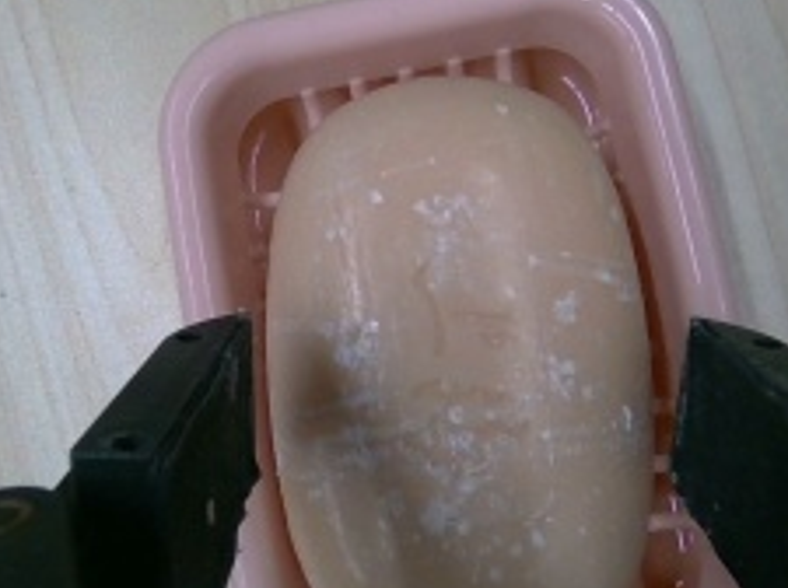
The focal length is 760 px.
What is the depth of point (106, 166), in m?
0.157
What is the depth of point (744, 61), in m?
0.149
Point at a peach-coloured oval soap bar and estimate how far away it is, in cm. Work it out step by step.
Pixel: (460, 344)
Edges: (272, 389), (646, 362)
Apparent size = √((646 − 272)² + (389 − 362)²) = 375 px
Actual size ≈ 4.9 cm
Distance = focal length × actual size / apparent size = 760 × 4.9 / 375 = 9.9 cm
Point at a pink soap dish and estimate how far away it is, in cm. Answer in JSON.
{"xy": [544, 26], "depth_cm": 12.1}
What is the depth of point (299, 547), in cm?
11.2
